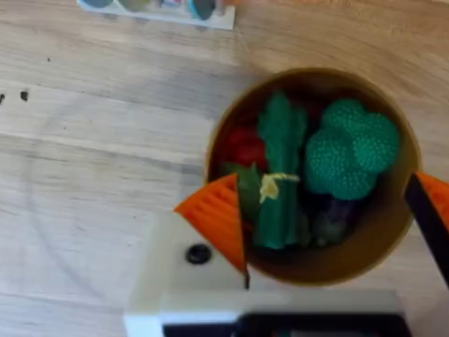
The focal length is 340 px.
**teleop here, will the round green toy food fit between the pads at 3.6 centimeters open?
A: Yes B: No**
B

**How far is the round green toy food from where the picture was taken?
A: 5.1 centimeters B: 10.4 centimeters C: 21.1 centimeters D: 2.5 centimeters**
C

